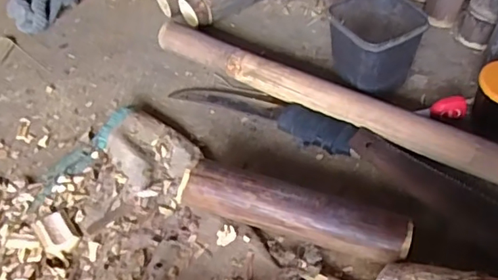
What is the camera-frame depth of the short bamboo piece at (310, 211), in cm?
60.5
